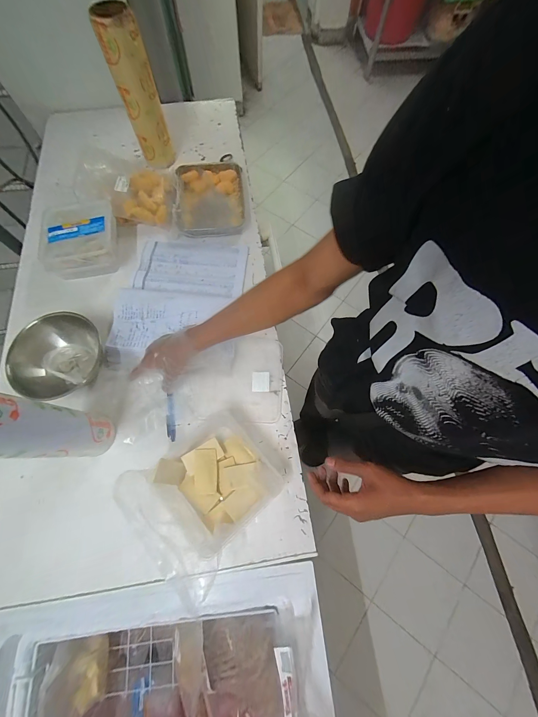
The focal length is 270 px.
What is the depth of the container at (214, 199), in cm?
80.2
